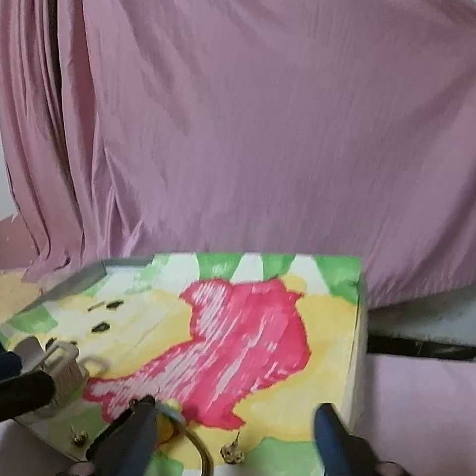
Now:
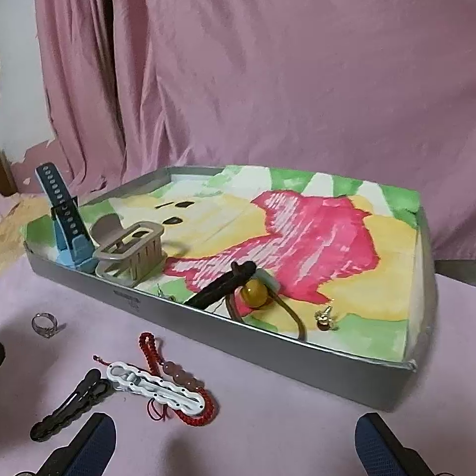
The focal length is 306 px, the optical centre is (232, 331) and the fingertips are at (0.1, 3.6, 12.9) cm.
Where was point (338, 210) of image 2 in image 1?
[269, 296]
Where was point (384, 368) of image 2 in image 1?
out of view
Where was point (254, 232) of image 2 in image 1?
[176, 338]
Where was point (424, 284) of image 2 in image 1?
[355, 383]
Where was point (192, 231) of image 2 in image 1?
[115, 343]
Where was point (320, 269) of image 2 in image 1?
[240, 380]
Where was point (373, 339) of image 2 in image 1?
[287, 472]
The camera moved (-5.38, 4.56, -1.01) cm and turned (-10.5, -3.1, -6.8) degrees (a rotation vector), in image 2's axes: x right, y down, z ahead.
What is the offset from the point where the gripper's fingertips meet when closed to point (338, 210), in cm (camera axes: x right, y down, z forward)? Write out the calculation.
In image 1: (269, 296)
Lens distortion: too large to triangulate
Estimated depth ≈ 28.6 cm
Right of the camera ≈ 11.1 cm
Down from the camera ≈ -12.6 cm
Offset = (right, down, depth) − fingertips = (11.1, -12.6, 28.6) − (0.1, 3.6, 12.9) = (11.0, -16.2, 15.7) cm
Between the fingers? no
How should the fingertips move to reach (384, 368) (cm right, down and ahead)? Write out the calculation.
In image 1: out of view, so can't triangulate
Estimated depth ≈ 11.9 cm
Right of the camera ≈ 6.5 cm
Down from the camera ≈ 1.6 cm
Offset = (right, down, depth) − fingertips = (6.5, 1.6, 11.9) − (0.1, 3.6, 12.9) = (6.4, -2.0, -1.0) cm
Between the fingers? no
